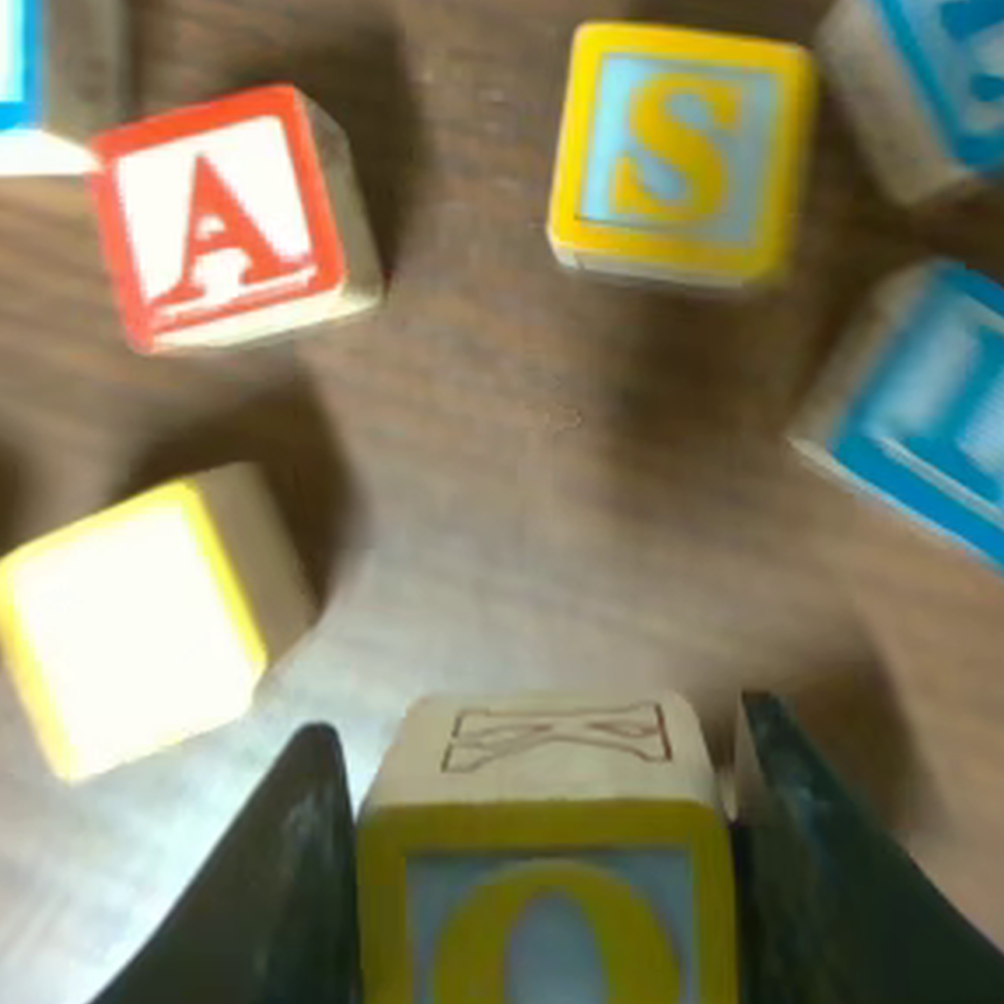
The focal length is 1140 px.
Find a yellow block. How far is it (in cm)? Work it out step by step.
Pixel: (543, 795)
Edge pixels: (358, 858), (729, 858)
Size in pixels = 729 - 358 = 371 px
True size ≈ 2.5 cm
Distance = focal length * true size / size in pixels = 1140 * 2.5 / 371 = 7.7 cm
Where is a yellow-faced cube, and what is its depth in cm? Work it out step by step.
Pixel: (683, 138)
Edge pixels: (667, 277), (699, 31)
Size in pixels = sqrt((699 - 667)^2 + (277 - 31)^2) = 248 px
True size ≈ 3.2 cm
Distance = focal length * true size / size in pixels = 1140 * 3.2 / 248 = 14.7 cm
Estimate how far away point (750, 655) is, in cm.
17.7
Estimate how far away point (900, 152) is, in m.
0.16
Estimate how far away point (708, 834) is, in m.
0.08
